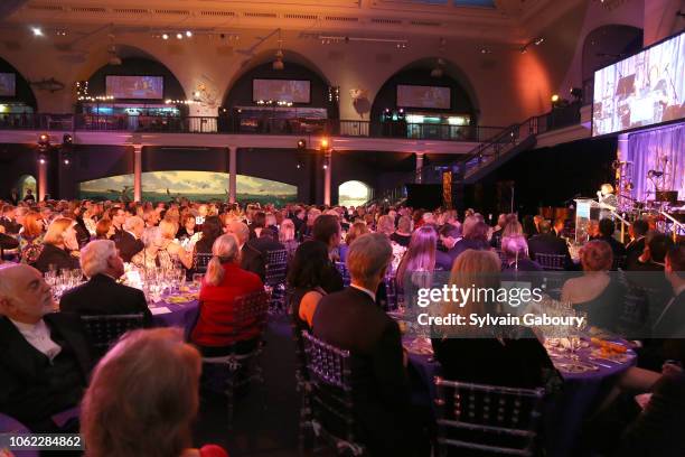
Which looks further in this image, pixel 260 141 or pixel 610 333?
pixel 260 141

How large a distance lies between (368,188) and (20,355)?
24.3m

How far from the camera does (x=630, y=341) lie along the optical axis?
155 inches

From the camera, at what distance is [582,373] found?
9.95 feet

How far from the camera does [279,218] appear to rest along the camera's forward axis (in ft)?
37.7

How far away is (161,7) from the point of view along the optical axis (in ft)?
75.0

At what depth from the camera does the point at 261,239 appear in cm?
746

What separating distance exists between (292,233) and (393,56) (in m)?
18.4

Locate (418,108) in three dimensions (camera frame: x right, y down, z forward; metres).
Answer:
(3.72, -5.92, 27.23)

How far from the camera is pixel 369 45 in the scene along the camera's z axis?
24.8 metres

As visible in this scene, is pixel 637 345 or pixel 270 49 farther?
pixel 270 49

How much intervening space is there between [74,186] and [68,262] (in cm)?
2155

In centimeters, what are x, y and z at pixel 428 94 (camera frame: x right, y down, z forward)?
(422, -659, 2723)

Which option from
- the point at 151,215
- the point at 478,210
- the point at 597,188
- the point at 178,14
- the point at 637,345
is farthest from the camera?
the point at 178,14

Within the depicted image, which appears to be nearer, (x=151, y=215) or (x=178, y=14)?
(x=151, y=215)

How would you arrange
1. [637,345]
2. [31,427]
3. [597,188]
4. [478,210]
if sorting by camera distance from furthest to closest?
[478,210] > [597,188] > [637,345] > [31,427]

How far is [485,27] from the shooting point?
23953 millimetres

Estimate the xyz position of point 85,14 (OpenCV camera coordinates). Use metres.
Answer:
(-10.66, -8.89, 22.95)

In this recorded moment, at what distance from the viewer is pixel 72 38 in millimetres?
23578

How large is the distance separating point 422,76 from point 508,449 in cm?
2630

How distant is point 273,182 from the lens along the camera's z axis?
25.7 m

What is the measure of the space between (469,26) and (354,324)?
78.2 feet

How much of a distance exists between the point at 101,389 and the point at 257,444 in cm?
291
